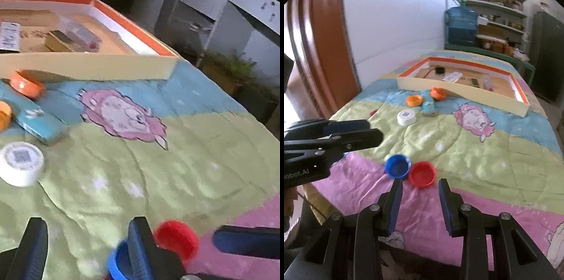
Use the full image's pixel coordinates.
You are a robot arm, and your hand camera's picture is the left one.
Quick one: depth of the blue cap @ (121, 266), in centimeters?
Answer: 14.9 centimeters.
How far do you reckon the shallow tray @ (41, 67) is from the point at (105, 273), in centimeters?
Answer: 18.9 centimeters.
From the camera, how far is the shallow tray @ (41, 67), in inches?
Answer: 10.1 inches.
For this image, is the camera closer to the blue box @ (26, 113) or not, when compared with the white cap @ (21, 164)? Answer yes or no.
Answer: No.
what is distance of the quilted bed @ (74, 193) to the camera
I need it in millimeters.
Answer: 187 millimeters.
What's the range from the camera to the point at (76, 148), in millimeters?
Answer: 219 millimeters.
